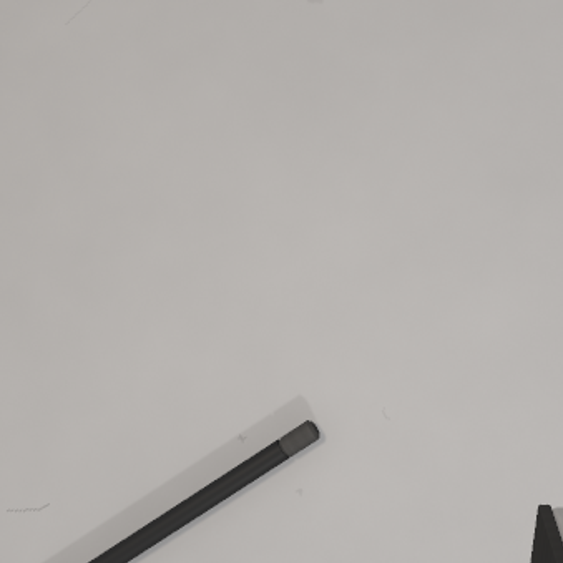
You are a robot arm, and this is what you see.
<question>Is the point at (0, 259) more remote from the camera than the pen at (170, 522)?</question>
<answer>yes</answer>
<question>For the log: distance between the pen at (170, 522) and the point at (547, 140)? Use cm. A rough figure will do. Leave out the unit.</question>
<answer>17</answer>
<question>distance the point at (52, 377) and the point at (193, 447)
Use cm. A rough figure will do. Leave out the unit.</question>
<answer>6</answer>
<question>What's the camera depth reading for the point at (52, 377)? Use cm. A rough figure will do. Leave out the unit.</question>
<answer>27</answer>
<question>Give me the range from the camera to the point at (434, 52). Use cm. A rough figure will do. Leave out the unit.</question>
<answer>25</answer>
